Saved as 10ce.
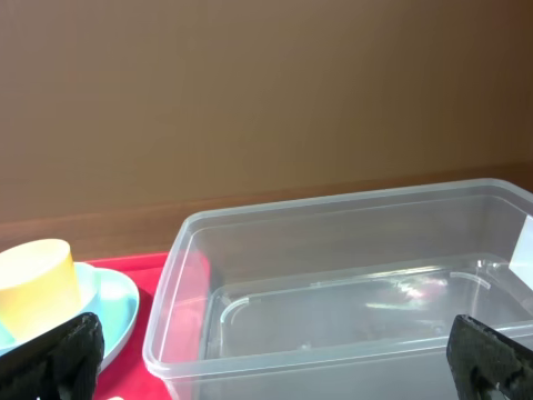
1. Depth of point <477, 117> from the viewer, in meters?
0.593 metres
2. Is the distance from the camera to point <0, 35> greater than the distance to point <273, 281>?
Yes
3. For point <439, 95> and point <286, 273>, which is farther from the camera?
Point <439, 95>
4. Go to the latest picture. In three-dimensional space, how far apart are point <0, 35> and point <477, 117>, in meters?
0.747 metres
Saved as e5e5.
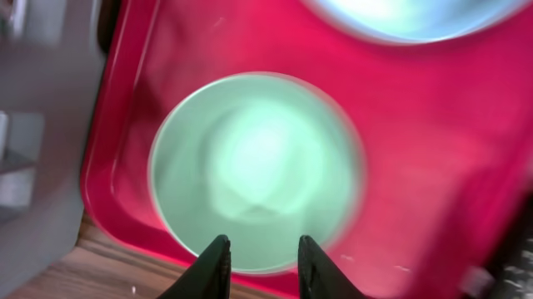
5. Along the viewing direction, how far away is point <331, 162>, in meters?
0.208 metres
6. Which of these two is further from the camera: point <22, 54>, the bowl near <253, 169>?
The bowl near <253, 169>
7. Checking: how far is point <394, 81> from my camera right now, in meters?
0.200 metres
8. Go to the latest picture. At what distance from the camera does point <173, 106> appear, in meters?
0.202 metres
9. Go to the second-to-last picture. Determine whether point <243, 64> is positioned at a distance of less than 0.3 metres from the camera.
No
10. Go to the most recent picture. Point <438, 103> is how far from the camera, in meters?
0.204 metres
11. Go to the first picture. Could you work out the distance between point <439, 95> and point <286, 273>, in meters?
0.404 metres
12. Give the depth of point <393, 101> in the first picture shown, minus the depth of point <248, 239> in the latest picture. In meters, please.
0.375 metres
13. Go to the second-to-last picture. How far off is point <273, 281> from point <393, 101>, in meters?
0.368 metres
